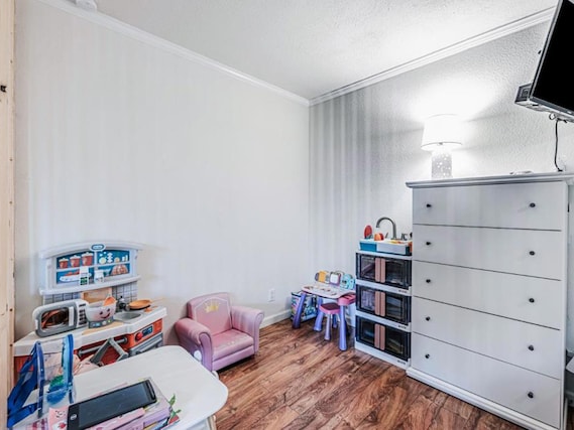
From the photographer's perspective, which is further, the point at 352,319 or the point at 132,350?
the point at 352,319

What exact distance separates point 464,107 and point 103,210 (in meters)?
3.01

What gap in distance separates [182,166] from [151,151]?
263 mm

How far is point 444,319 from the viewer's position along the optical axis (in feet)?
6.59

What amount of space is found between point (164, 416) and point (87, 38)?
241 cm

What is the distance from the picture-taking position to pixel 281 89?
10.6 feet

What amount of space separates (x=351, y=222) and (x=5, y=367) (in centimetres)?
280

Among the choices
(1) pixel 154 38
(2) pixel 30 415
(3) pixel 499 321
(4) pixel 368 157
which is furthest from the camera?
(4) pixel 368 157

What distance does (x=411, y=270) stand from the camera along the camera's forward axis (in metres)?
2.25

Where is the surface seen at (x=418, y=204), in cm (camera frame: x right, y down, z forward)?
(103, -8, 215)

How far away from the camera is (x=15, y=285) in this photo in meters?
1.79

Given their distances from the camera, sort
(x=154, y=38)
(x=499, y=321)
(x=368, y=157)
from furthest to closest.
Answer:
(x=368, y=157) > (x=154, y=38) > (x=499, y=321)

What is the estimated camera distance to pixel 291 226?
11.3 feet

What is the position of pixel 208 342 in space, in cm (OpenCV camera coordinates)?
(-60, 98, 218)

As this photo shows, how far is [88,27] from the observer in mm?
2032

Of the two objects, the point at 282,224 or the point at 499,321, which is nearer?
the point at 499,321

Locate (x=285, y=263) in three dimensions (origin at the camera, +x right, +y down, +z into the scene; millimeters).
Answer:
(-5, 581, 3369)

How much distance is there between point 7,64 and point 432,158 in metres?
2.61

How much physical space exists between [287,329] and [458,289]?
71.9 inches

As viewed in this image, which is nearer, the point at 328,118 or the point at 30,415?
the point at 30,415

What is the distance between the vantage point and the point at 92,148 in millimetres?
2061

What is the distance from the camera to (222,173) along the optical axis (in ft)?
9.08

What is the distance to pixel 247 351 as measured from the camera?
2.43m
